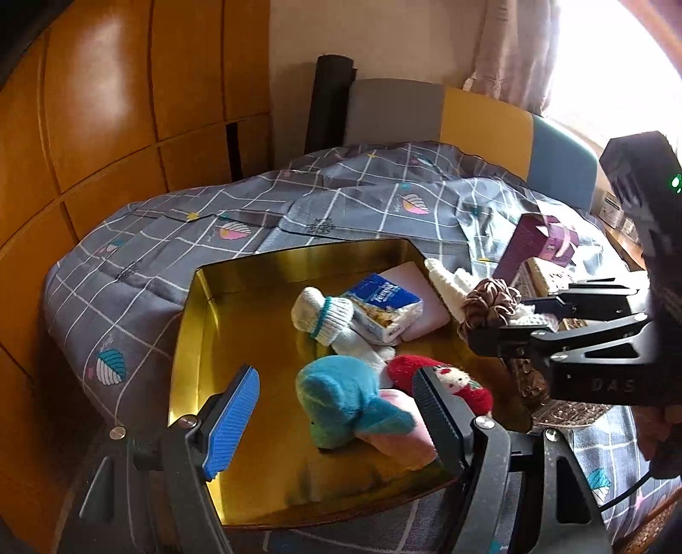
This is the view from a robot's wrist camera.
Input: Point to a grey quilt. If it isn't there, say "missing".
Output: (350, 205)
Input: Check whether the camera can see a headboard.
Output: Yes
